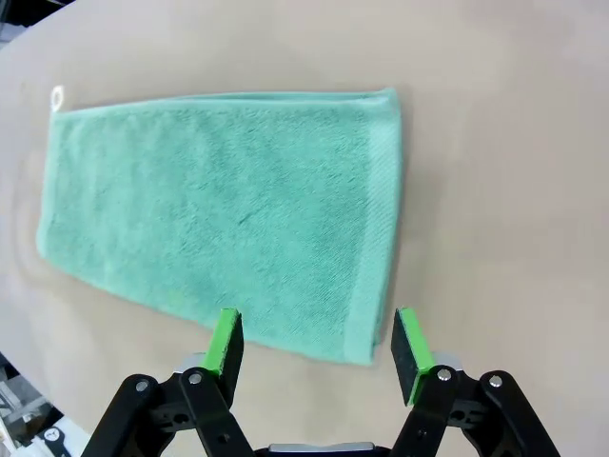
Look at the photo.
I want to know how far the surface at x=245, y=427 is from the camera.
26.9 cm
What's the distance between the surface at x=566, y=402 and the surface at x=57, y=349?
56.5 cm
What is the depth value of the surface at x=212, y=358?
11.0 cm
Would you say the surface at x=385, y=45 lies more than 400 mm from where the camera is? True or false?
False
